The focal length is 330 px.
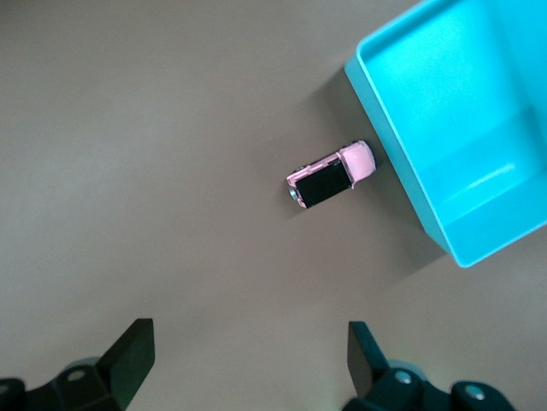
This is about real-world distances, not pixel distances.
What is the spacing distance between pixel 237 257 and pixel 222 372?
0.221 m

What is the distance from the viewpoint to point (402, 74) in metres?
0.468

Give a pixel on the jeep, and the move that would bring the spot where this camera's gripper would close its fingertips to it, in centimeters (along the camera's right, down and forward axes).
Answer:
[331,175], offset (8.7, -10.3, 29.0)

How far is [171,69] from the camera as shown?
44.8 centimetres

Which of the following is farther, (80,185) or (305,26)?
(80,185)

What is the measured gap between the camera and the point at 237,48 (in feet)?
1.462

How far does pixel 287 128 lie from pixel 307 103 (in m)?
0.044

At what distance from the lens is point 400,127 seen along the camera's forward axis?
19.21 inches

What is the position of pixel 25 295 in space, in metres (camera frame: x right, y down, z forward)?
(-0.399, 0.141, 0.521)

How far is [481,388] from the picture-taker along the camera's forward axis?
0.095 m

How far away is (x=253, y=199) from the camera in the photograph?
1.648 feet

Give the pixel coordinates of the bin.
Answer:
(402, 183)

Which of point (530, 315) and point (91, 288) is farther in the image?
point (530, 315)

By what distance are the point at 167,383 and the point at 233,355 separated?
0.129 meters

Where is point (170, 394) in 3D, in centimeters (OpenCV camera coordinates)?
(-18.8, 33.5, 58.7)

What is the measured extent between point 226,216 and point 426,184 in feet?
1.037

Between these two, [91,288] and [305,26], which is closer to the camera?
[305,26]

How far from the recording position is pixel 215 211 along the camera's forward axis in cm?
50.4

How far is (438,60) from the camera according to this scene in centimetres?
46.5
